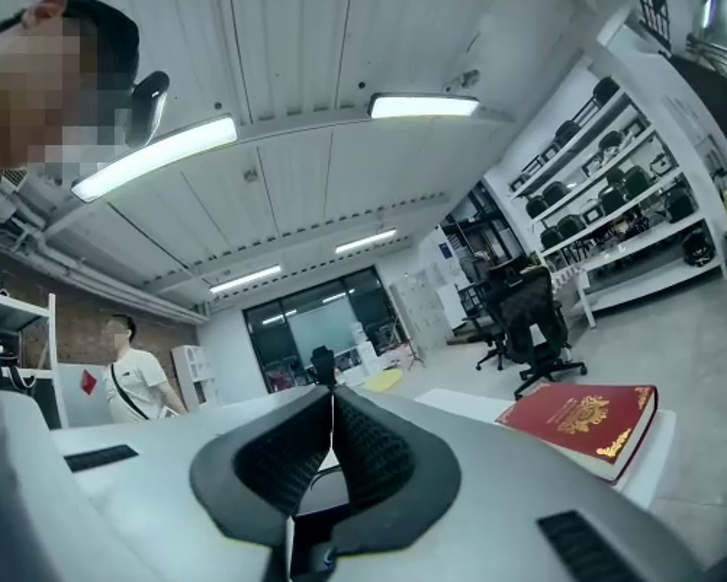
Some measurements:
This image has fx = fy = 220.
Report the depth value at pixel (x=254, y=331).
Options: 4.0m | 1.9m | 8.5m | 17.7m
4.0m
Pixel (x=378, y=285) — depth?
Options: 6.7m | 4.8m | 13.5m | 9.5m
4.8m
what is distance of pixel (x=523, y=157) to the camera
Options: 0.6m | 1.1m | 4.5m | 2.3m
4.5m
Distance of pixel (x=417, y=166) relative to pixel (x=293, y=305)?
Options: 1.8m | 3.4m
3.4m
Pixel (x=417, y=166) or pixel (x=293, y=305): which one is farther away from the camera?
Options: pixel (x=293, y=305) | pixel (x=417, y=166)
pixel (x=293, y=305)
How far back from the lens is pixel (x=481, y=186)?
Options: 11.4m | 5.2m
5.2m
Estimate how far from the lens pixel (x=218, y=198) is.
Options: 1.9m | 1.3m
1.9m
